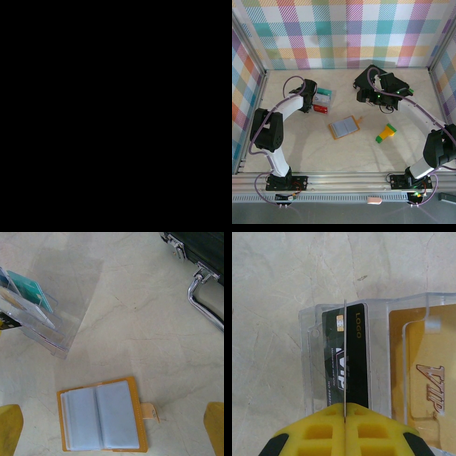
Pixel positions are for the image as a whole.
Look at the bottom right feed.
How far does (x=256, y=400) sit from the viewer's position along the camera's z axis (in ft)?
0.445

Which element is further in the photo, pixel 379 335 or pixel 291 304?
pixel 379 335

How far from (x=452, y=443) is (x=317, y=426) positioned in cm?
8.3

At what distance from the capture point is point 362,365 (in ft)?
0.351

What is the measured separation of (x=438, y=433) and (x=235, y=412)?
0.136 meters

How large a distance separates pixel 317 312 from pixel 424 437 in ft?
0.383

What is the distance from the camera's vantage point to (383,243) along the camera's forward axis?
17.1 centimetres

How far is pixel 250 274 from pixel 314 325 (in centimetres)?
5.8

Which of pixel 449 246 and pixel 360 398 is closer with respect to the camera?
pixel 360 398

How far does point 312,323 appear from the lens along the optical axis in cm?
14.9

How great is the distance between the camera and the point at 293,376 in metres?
0.145

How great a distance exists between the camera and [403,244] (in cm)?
18.0

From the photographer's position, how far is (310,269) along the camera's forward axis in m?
0.146

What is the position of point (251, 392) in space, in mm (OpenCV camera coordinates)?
(-68, 36, 134)

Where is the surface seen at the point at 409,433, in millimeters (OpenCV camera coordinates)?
(23, 31, 63)

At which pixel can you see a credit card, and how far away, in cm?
(344, 353), 11.5 cm

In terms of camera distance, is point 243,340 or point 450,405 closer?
point 450,405

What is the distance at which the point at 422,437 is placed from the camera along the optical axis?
4.47 inches
